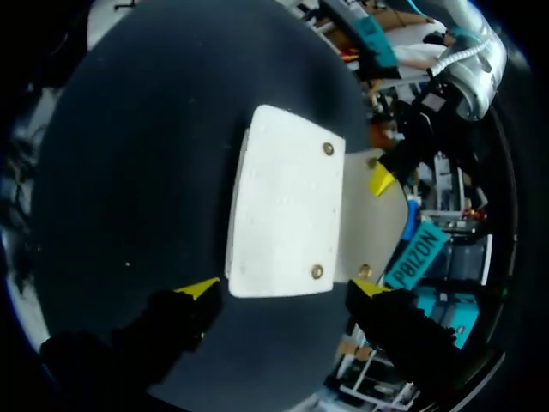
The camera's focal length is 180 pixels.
So how far away from us is the spot at pixel (426, 174) in this picture? [centimeters] Tell me briefly.
Depth: 191.8cm.
So how far away from us is the spot at pixel (205, 357) in this picture? [centimeters] Tell me briefly.
Depth: 18.0cm.
So how far away from us is the spot at pixel (260, 168) in this picture? [centimeters] Tell me briefly.
Depth: 16.7cm.
So how far away from us is the spot at pixel (332, 109) in this picture? [centimeters] Tell me briefly.
Depth: 35.9cm.
So how far away from us is the spot at pixel (231, 127) in this picture? [centimeters] Tell me briefly.
Depth: 20.3cm.
So how far away from us is the spot at pixel (360, 354) in this picture? [centimeters] Tell me briefly.
Depth: 75.0cm.
